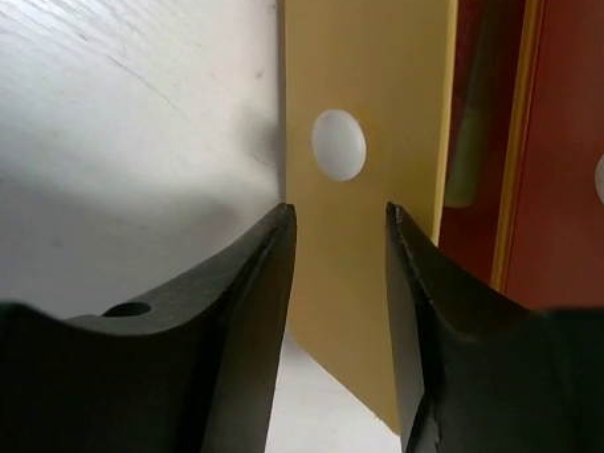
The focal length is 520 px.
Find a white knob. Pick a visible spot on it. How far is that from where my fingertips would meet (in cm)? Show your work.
Where the fingertips would meet: at (338, 216), depth ≈ 14.9 cm
White knob: at (337, 145), depth ≈ 15.9 cm
Ahead = object depth - fingertip depth = 15.9 - 14.9 = 1.0 cm
Right of the fingertips ≈ -0.1 cm
Down from the fingertips ≈ -2.1 cm
Straight-line distance = √(ahead² + right² + down²) = √(1.0² + (-0.1)² + (-2.1)²) = 2.3 cm
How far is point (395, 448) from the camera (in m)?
0.30
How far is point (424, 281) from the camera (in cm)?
9.0
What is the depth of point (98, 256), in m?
0.15
